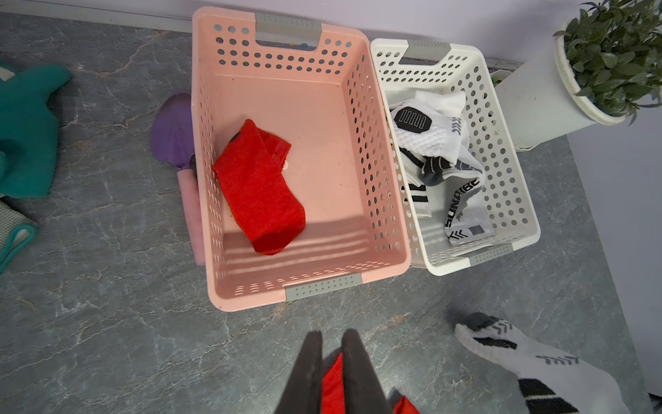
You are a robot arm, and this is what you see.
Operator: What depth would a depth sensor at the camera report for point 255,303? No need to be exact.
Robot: 219 millimeters
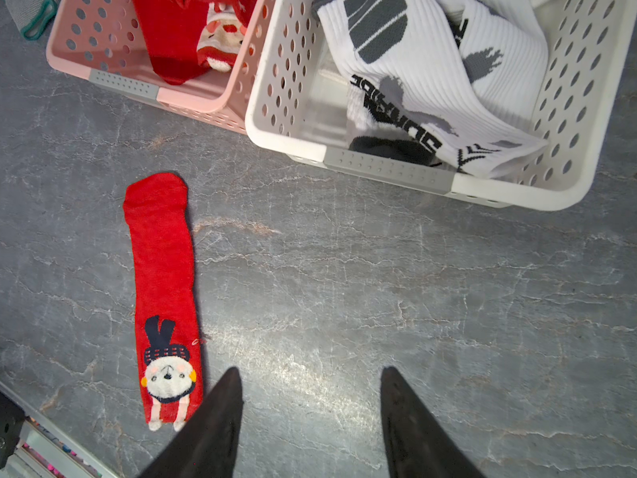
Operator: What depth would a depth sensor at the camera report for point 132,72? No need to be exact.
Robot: 288 millimeters
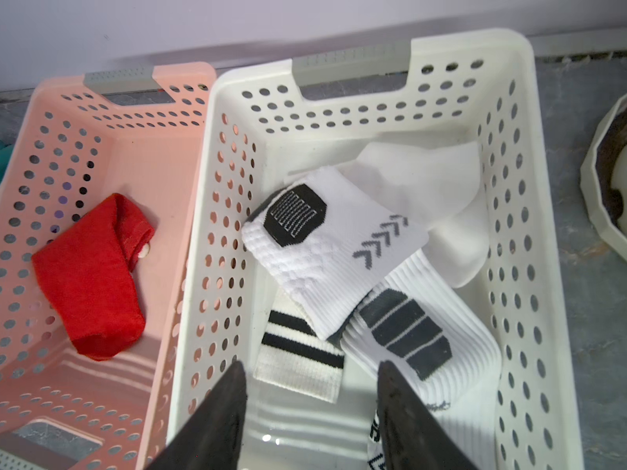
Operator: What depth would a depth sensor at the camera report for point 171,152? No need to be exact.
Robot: 295 millimeters
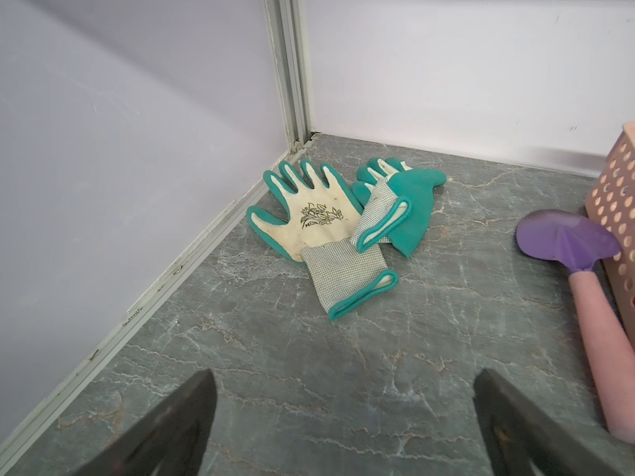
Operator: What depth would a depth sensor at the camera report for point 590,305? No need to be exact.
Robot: 176 millimeters
